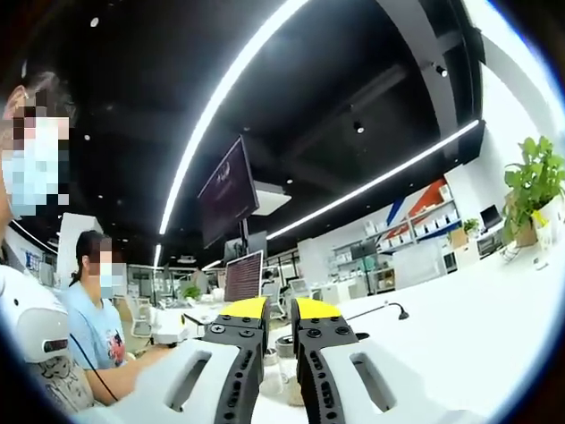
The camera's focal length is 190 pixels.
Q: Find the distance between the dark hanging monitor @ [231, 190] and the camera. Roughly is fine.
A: Approximately 3 feet.
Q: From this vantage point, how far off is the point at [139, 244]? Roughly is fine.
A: About 18 feet.
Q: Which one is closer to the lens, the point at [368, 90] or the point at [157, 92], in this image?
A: Going with the point at [157, 92].
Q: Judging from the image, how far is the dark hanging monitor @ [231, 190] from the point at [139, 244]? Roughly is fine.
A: Roughly 23 feet.
